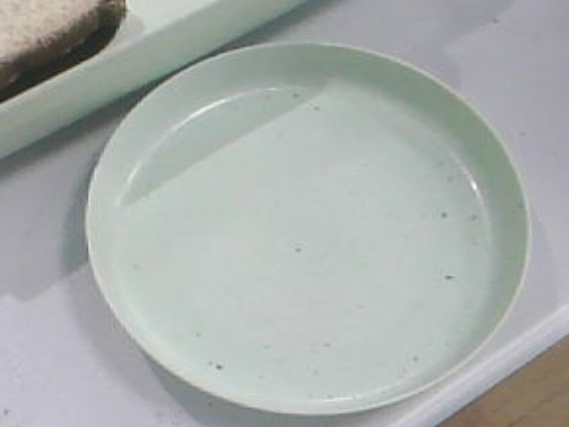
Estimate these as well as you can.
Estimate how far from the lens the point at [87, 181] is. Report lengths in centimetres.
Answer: Roughly 43.6 centimetres from the viewpoint.
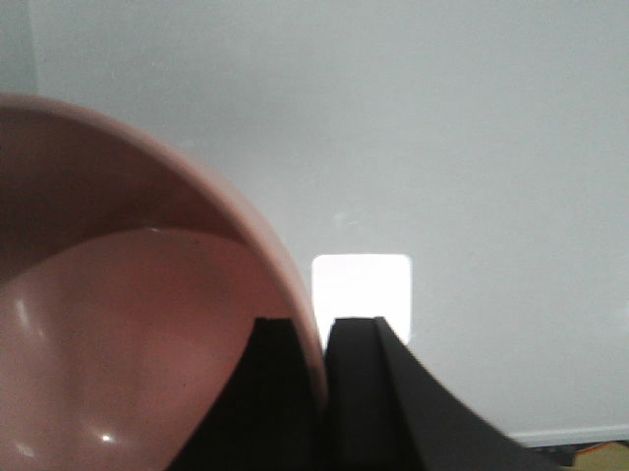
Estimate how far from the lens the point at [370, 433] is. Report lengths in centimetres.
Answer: Roughly 8.2 centimetres from the viewpoint.
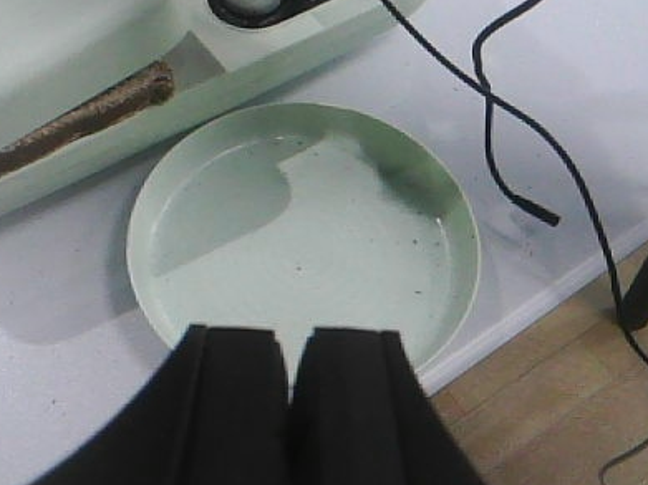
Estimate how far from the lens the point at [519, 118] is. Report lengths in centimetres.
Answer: Roughly 50.3 centimetres from the viewpoint.
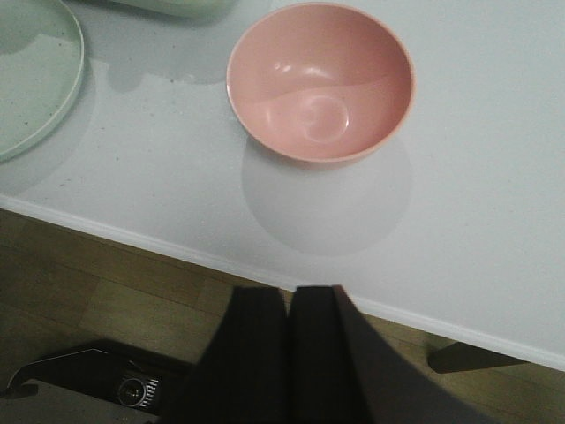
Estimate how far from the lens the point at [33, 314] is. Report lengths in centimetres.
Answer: Roughly 104.9 centimetres from the viewpoint.
